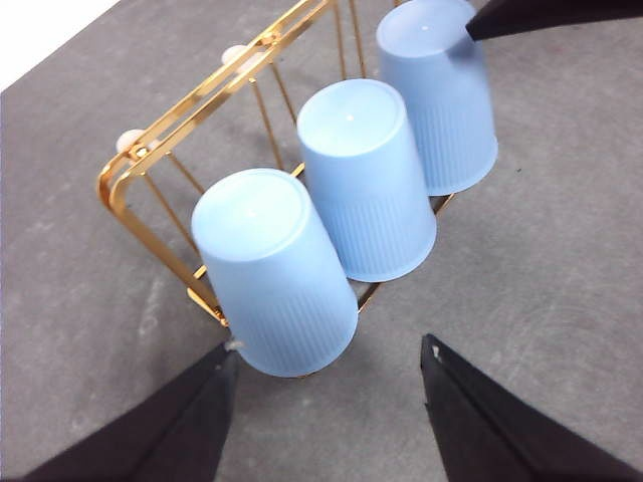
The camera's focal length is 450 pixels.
Prompt: which of point (214, 326) and point (40, 221) does the camera see from farther away
Reply in plain English.
Response: Point (40, 221) is farther.

Prompt: Which one's nearer, point (57, 86) or point (203, 132)? Reply in plain English.
Response: Point (203, 132) is closer to the camera.

Prompt: I need to know which is nearer the camera, point (372, 390) or point (25, 98). Reply in plain English.
Response: Point (372, 390) is closer to the camera.

Prompt: Camera distance of point (537, 430)? Reply in plain English.
Response: Point (537, 430) sits about 3.0 in away.

